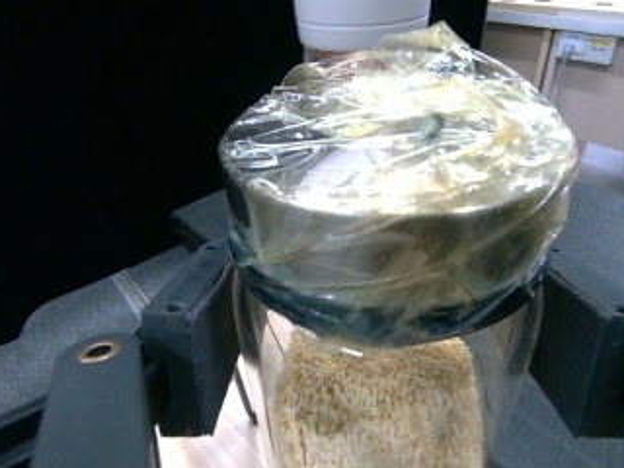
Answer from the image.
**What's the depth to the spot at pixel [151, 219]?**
Looks like 1.204 m.

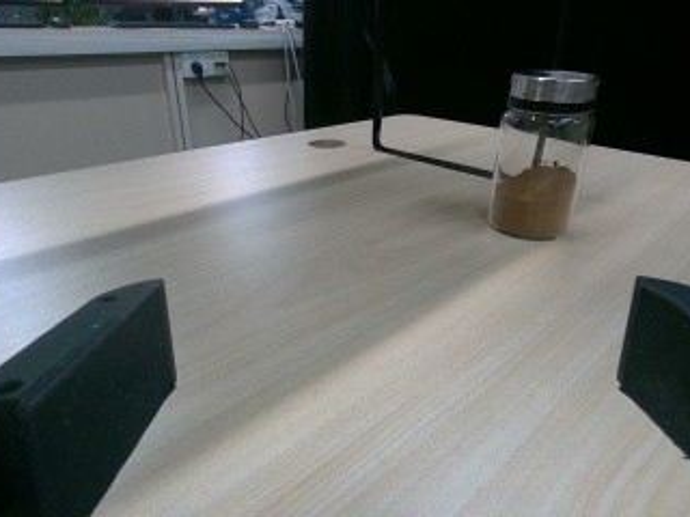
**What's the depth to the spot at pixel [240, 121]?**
Looks like 1.810 m.

